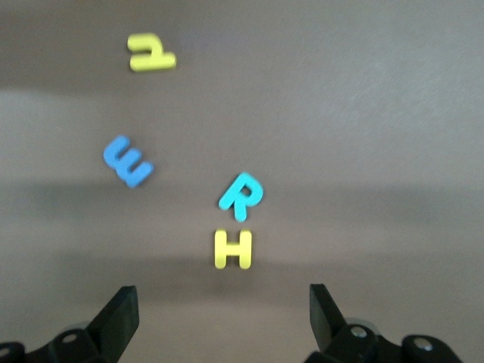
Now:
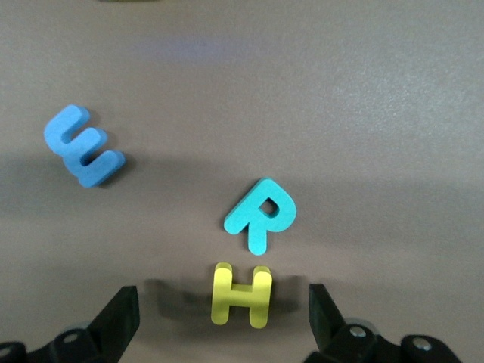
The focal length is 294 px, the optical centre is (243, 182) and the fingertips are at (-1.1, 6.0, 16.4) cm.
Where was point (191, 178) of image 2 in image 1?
[196, 176]
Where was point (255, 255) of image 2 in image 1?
[240, 222]
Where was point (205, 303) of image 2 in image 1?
[209, 256]
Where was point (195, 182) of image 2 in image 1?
[199, 178]
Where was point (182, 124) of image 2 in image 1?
[189, 142]
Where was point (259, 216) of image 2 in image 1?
[239, 197]
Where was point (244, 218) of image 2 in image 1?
[231, 199]
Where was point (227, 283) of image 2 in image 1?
[224, 241]
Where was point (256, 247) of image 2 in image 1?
[239, 217]
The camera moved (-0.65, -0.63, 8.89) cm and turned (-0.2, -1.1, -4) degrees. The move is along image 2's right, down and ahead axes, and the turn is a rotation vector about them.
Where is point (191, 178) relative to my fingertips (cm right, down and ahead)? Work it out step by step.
Match in image 1: (196, 176)
Lens distortion: small
Corrected for the turn = (196, 176) rotated by (0.2, 1.1, 4) degrees = (202, 172)
Shift in x = 202 - 191 = 11 px
Pixels from centre = 202 - 243 = -41 px
Depth = (focal length * move right - pixels from centre * move ahead) / shift = (294 * (-0.65) - (-41) * 8.89) / 11 = (-191.1 - (-364.49)) / 11 = 173.39 / 11 = 15.8 cm
Right of the camera = (x - centre x) * depth / focal length = (191 - 243) * 15.8 / 294 = -2.8 cm
Down from the camera = (y - centre y) * depth / focal length = (178 - 182) * 15.8 / 294 = -0.2 cm
From the fingertips = (right, down, depth) - fingertips = (-2.8, -0.2, 15.8) - (-1.1, 6.0, 16.4) = (-1.7, -6.2, -0.6) cm
Between the fingers? no
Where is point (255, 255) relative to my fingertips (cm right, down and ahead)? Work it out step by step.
Match in image 1: (240, 222)
Lens distortion: small
Corrected for the turn = (240, 222) rotated by (0.2, 1.1, 4) degrees = (243, 221)
Shift in y = 221 - 255 = -34 px
Pixels from centre = 221 - 182 = 39 px
Depth = (focal length * move down - pixels from centre * move ahead) / shift = (294 * (-0.63) - 39 * 8.89) / (-34) = (-185.22 - 346.71) / (-34) = -531.93 / (-34) = 15.6 cm
Right of the camera = (x - centre x) * depth / focal length = (255 - 243) * 15.6 / 294 = 0.6 cm
Down from the camera = (y - centre y) * depth / focal length = (255 - 182) * 15.6 / 294 = 3.9 cm
From the fingertips = (right, down, depth) - fingertips = (0.6, 3.9, 15.6) - (-1.1, 6.0, 16.4) = (1.7, -2.1, -0.8) cm
Between the fingers? no
